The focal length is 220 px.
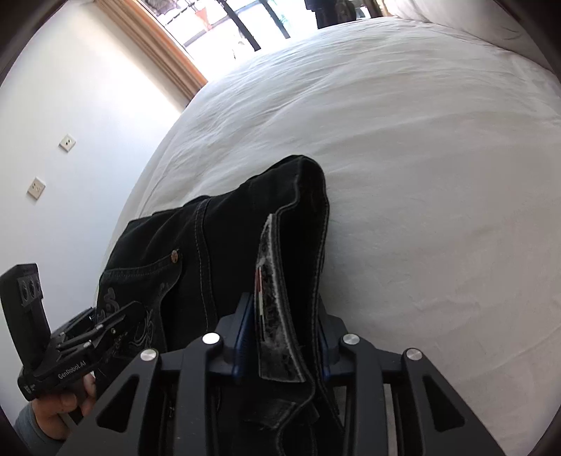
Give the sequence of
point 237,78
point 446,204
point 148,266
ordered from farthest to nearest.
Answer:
point 237,78
point 148,266
point 446,204

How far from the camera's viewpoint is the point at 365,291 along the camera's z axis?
0.424ft

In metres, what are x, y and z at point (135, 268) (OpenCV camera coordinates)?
(-0.141, 0.023, 0.174)

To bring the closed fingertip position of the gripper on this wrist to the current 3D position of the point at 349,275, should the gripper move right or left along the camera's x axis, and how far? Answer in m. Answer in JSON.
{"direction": "right", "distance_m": 0.044}

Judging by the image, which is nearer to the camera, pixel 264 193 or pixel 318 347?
pixel 318 347

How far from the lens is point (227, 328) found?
8.9 cm

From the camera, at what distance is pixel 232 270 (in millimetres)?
139

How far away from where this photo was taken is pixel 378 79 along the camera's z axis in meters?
0.241

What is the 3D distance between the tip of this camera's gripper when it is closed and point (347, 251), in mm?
58

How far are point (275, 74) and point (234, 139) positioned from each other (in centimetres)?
29.5

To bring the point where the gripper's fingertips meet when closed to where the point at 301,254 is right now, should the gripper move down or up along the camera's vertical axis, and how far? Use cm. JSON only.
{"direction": "up", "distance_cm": 3.2}

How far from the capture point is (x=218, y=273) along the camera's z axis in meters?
0.144

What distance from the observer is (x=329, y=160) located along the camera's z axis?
19.9cm

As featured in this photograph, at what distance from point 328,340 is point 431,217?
11.7 cm

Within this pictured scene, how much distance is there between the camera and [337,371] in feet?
0.224

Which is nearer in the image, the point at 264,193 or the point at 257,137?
the point at 264,193

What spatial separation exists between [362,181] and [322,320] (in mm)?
128

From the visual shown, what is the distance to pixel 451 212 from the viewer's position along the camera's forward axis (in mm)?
122

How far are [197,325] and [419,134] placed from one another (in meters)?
0.259

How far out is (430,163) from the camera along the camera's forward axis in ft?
0.480

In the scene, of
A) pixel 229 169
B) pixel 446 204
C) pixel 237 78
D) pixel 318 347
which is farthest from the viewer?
pixel 237 78

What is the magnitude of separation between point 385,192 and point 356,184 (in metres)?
0.027

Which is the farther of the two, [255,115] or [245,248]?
[255,115]

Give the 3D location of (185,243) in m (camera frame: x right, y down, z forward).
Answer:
(-0.077, -0.001, 0.161)

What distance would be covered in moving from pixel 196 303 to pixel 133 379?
0.091 meters

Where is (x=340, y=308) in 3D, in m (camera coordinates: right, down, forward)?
(0.038, 0.041, 0.132)

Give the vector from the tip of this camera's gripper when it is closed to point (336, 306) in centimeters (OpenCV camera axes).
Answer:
(3.4, 0.3, 0.4)
